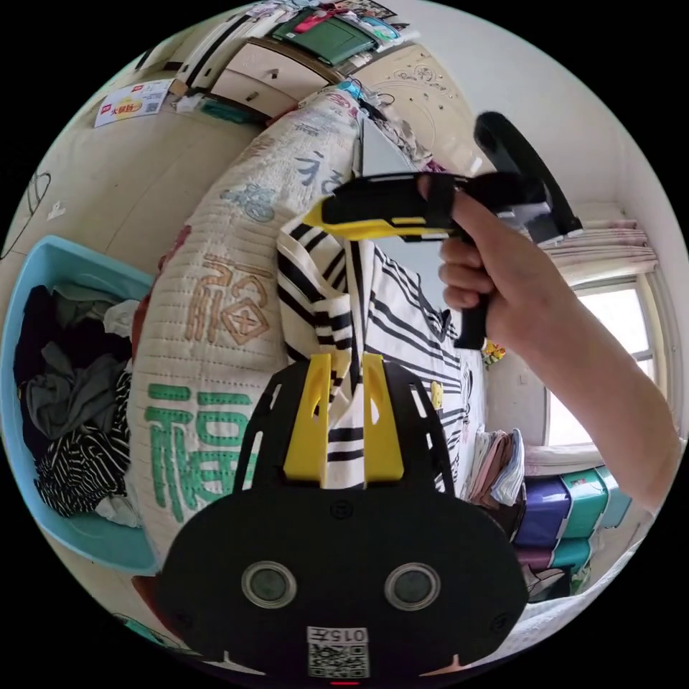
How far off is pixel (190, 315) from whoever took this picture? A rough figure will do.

approximately 16 cm

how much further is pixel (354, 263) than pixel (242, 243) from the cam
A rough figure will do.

approximately 6 cm

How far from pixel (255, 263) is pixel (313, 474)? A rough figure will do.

approximately 23 cm

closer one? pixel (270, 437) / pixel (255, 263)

pixel (270, 437)

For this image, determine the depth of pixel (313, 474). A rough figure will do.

approximately 6 cm

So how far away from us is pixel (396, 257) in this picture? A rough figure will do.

approximately 39 cm

